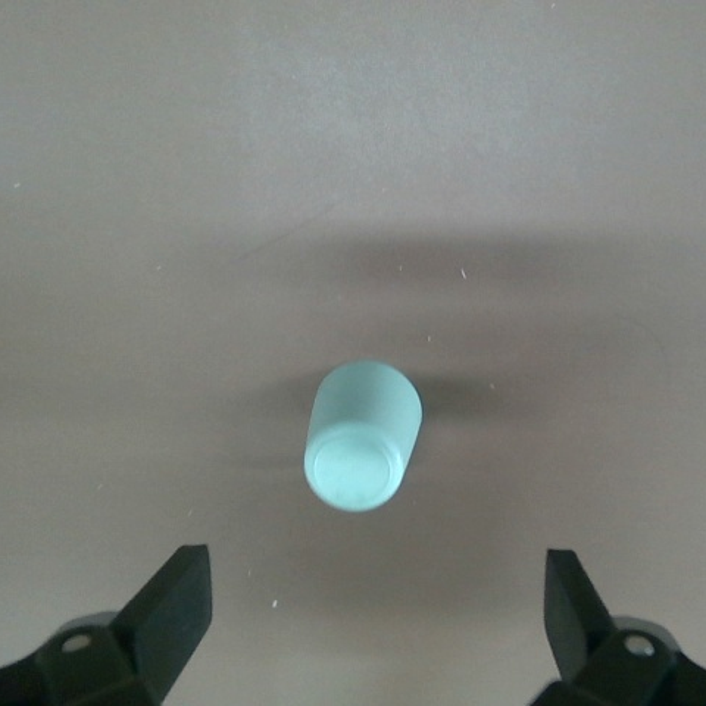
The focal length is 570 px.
### Should the end effector go left or right so it's aligned with the light blue cup? Tell me briefly.
Easy: left.

### camera image wise should i go up or down to be aiming at the light blue cup
Answer in a sentence.
I'd say up.

### Robot, how far forward along the tool axis is the light blue cup from your fingertips (inches)? Answer in a sentence.
It's 6.7 in.

